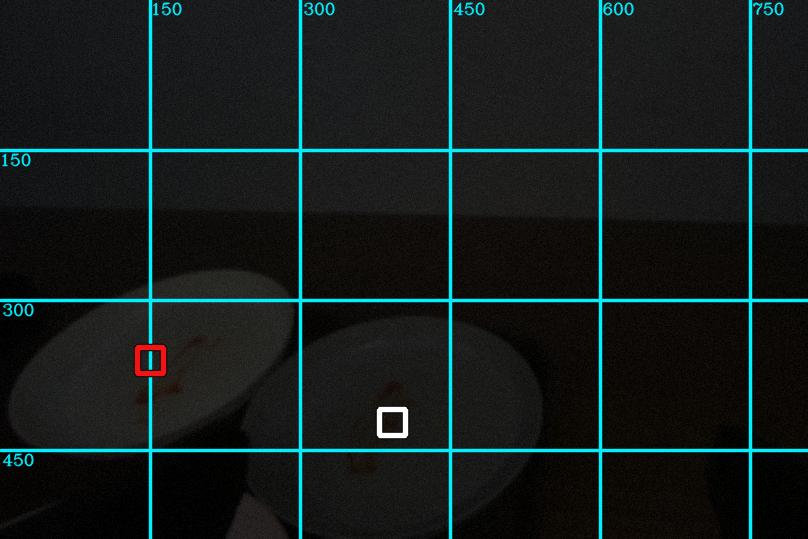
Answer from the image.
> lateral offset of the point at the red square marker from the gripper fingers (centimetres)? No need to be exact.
Left: 25 centimetres
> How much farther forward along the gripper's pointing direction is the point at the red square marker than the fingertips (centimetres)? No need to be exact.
Roughly 24 centimetres
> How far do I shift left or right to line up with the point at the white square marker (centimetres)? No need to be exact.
Left: 6 centimetres
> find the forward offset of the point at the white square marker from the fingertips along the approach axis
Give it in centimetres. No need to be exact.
Roughly 18 centimetres
